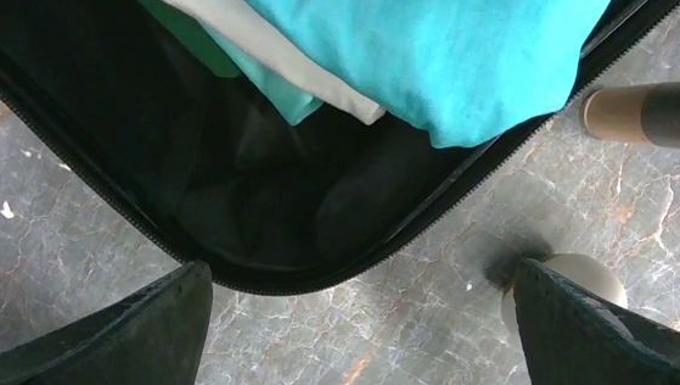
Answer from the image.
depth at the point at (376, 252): 8.3 in.
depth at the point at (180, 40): 10.8 in.
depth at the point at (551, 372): 4.5 in.
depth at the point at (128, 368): 3.9 in.
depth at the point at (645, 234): 12.6 in.
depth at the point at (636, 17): 7.6 in.
